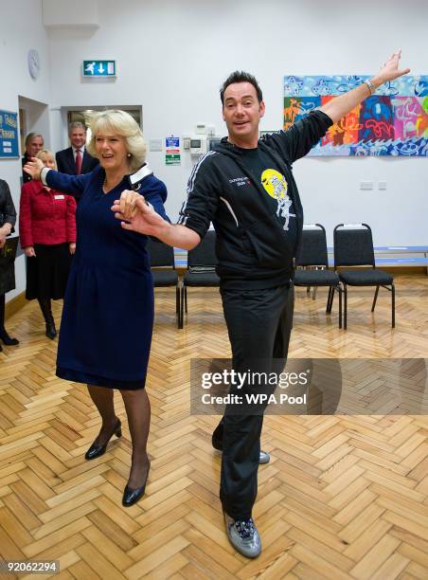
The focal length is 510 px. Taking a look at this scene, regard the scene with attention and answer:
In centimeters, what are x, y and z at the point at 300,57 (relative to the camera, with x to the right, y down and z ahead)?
(121, -323, 709)

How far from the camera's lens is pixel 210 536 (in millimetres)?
2188

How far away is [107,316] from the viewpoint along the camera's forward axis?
230 cm

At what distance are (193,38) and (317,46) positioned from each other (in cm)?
172

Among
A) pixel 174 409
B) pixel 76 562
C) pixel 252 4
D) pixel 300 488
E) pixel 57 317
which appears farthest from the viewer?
pixel 252 4

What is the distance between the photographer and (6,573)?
1984mm

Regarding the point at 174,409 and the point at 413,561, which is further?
the point at 174,409

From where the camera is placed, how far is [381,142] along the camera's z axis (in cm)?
727

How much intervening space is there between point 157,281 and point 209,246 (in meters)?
0.76

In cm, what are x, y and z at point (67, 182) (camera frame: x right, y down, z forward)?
(-74, -54, 256)

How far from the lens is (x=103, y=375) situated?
2.37 meters

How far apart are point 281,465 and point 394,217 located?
5.65m

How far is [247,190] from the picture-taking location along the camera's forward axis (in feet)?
6.50

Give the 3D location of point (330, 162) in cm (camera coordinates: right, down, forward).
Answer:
(169, -184, 735)

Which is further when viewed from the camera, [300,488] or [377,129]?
[377,129]

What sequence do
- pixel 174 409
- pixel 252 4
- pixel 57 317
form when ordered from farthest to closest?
pixel 252 4 → pixel 57 317 → pixel 174 409

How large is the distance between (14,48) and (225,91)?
474 centimetres

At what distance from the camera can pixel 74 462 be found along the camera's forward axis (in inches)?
108

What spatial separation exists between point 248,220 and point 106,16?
625 centimetres

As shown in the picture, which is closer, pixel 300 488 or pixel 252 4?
pixel 300 488

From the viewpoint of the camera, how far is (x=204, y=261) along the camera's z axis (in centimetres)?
544

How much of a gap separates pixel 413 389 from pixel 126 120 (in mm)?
2723

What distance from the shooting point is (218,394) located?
11.8ft
